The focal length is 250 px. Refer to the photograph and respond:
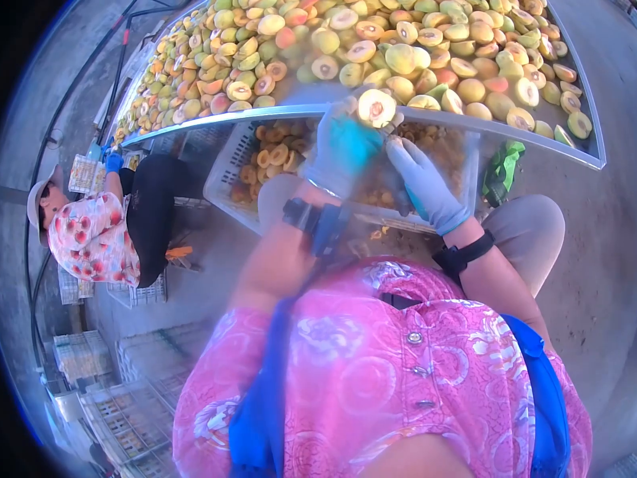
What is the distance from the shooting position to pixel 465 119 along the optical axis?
33.2 cm

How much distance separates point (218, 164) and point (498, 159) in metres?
0.84

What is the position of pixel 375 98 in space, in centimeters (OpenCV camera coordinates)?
(7.5, -20.6, 30.8)

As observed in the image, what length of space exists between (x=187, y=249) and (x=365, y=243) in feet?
2.94

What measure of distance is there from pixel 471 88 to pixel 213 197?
2.590 feet

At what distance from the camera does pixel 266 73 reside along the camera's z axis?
0.52 metres

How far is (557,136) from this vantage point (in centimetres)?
25.9

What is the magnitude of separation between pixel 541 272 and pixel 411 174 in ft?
0.87

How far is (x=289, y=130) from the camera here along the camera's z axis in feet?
2.53

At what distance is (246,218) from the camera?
2.283 feet

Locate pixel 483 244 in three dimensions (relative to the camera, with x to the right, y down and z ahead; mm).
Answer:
(216, 7, 270)

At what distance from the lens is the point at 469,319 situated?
0.20 m

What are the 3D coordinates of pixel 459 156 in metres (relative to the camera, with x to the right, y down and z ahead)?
(0.382, -0.233, 0.570)

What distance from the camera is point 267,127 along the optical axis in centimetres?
83.2

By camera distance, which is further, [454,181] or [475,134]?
[454,181]

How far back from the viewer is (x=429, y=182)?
0.943ft

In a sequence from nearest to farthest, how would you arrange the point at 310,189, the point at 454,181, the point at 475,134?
1. the point at 310,189
2. the point at 475,134
3. the point at 454,181

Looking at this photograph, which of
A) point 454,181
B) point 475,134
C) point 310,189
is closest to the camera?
point 310,189

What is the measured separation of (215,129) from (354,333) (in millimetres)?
1167

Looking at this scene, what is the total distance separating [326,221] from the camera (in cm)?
30.9

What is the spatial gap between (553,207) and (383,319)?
1.055ft

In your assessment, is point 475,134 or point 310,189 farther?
point 475,134
